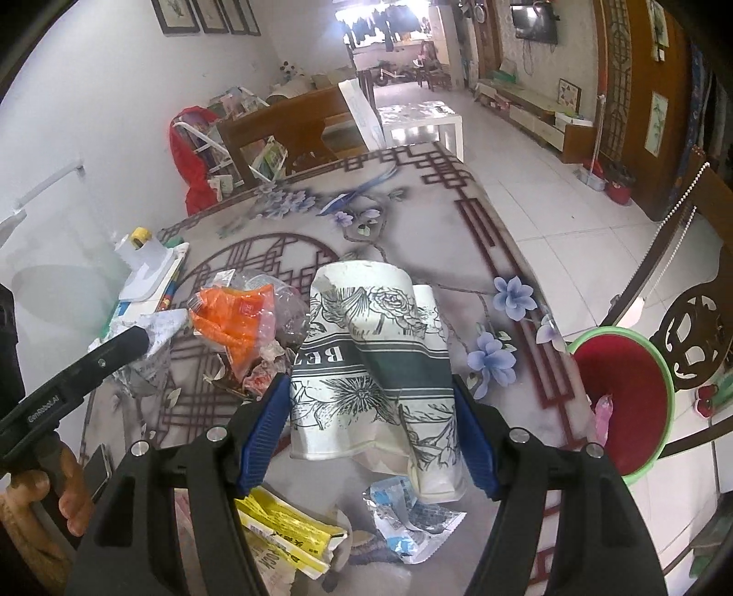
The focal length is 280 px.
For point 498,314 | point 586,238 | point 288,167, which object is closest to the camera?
point 498,314

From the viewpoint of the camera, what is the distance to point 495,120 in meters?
2.411

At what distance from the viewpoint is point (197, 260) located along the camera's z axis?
52.8 cm

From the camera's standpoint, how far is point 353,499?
22.3 cm

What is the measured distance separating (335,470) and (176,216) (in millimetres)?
1038

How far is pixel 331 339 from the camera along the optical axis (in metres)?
0.098

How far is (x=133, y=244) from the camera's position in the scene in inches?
17.60

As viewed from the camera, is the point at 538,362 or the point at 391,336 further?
the point at 538,362

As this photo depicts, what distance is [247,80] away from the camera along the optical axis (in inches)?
58.04

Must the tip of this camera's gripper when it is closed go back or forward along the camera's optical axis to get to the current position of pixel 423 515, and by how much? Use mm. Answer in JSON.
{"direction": "forward", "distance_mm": 55}

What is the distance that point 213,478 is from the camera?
0.176 ft

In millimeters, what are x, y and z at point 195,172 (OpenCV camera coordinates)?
(-681, -544, 872)

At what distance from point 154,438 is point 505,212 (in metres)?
1.820

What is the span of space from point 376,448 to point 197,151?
1.217 metres

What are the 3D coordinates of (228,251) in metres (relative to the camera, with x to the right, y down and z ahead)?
(-0.277, -0.116, 0.508)

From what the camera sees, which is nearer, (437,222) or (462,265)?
(462,265)

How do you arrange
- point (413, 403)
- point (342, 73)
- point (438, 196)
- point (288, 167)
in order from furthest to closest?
1. point (342, 73)
2. point (288, 167)
3. point (438, 196)
4. point (413, 403)

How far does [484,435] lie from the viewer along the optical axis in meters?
0.072

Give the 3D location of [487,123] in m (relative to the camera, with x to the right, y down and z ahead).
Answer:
(1.306, -2.012, 2.366)

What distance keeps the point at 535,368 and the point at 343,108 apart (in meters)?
0.676

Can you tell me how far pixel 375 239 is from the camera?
0.420 meters

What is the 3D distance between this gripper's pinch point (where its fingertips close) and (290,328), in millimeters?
212

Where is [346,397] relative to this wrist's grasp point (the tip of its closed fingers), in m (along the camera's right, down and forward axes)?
(-0.008, -0.007, -0.038)

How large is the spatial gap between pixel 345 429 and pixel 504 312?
27.0 cm

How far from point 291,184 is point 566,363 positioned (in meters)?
0.647

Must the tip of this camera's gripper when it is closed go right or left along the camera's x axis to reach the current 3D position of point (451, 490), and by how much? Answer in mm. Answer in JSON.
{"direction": "right", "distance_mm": 26}

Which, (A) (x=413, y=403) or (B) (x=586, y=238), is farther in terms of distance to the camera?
(B) (x=586, y=238)
